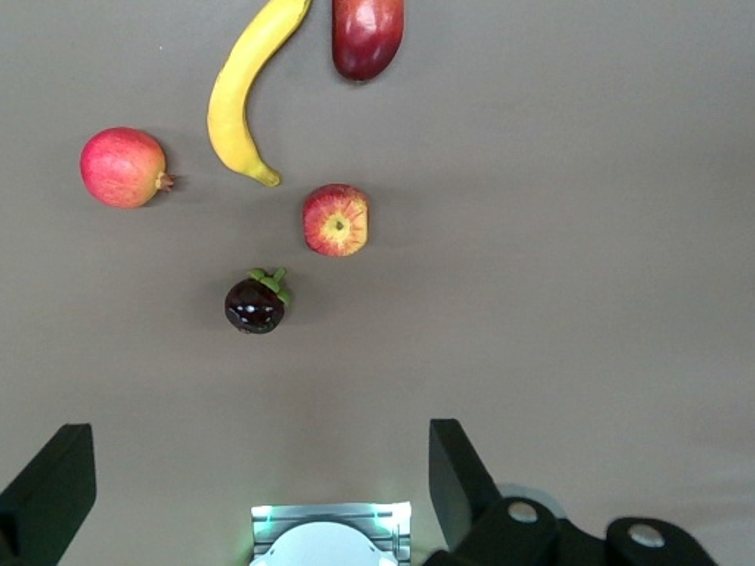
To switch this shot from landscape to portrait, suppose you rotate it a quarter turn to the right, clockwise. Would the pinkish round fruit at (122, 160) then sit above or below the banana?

above

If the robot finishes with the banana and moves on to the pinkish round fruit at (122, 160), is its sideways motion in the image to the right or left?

left

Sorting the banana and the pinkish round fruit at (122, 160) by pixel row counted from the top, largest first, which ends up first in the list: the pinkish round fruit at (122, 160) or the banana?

the pinkish round fruit

